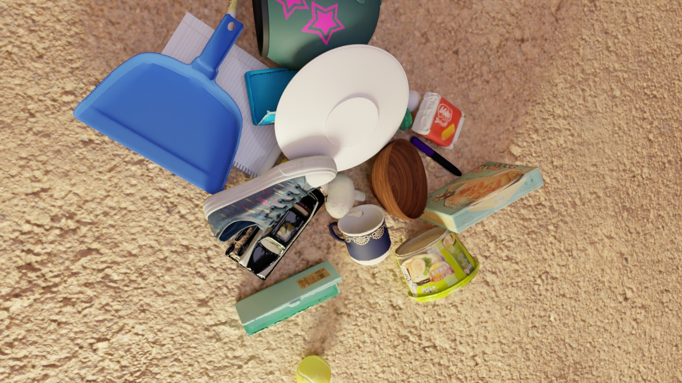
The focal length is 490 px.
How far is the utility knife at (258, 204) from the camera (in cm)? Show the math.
Edges: (298, 159), (219, 240)
Physical size across the line of sight ≈ 19.6 cm
Size in pixels = √((298 - 219)² + (240 - 159)²) = 113 px
Depth = focal length · physical size / size in pixels = 490 · 19.6 / 113 = 85.0 cm
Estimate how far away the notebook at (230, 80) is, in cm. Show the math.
Edges: (185, 14), (276, 160)
Physical size across the line of sight ≈ 28.7 cm
Size in pixels = √((276 - 185)² + (160 - 14)²) = 172 px
Depth = focal length · physical size / size in pixels = 490 · 28.7 / 172 = 81.8 cm
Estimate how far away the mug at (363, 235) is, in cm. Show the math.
Edges: (330, 234), (389, 234)
Physical size across the line of sight ≈ 10.7 cm
Size in pixels = 389 - 330 = 59 px
Depth = focal length · physical size / size in pixels = 490 · 10.7 / 59 = 88.9 cm
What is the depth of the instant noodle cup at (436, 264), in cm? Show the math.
Edges: (408, 295), (475, 259)
Physical size across the line of sight ≈ 14.3 cm
Size in pixels = √((475 - 408)² + (295 - 259)²) = 76 px
Depth = focal length · physical size / size in pixels = 490 · 14.3 / 76 = 92.2 cm
